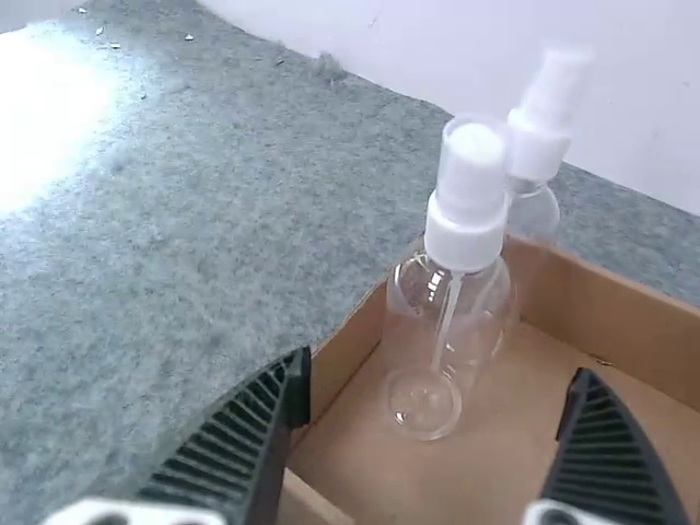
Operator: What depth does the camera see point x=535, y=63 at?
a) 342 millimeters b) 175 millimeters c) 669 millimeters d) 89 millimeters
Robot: a
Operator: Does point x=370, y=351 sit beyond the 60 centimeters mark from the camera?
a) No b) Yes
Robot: a
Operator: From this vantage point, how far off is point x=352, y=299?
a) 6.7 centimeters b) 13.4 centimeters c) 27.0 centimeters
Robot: c
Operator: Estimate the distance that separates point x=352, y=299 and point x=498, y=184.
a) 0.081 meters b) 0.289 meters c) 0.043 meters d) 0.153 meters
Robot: d
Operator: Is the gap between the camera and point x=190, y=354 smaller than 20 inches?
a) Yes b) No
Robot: a
